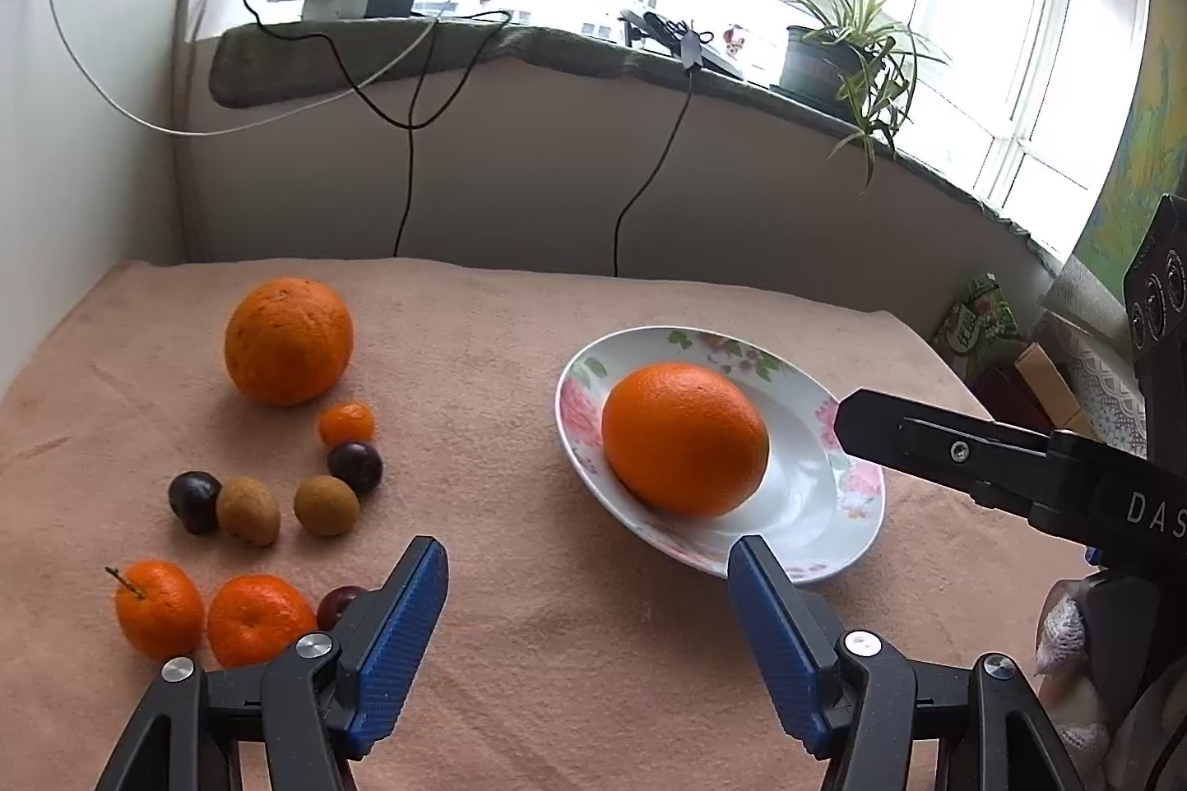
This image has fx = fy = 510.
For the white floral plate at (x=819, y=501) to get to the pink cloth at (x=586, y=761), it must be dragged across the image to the left.
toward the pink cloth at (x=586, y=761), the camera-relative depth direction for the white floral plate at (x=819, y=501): closer
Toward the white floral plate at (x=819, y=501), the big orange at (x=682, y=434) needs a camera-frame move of 8.5 cm to the right, 3.9 cm down and 4.9 cm forward.
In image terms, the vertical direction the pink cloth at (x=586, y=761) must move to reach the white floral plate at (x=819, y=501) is up.
